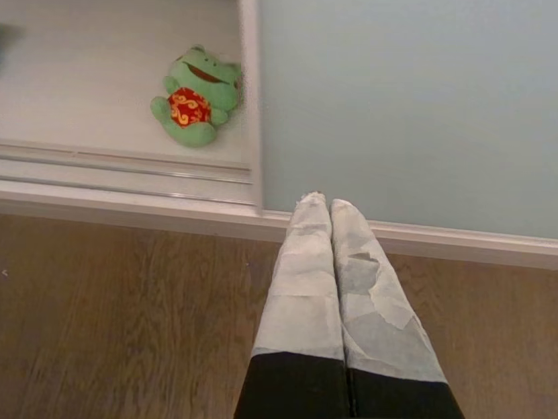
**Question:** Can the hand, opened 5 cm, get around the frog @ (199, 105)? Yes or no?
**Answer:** No

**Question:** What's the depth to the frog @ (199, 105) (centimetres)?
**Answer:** About 71.4 cm

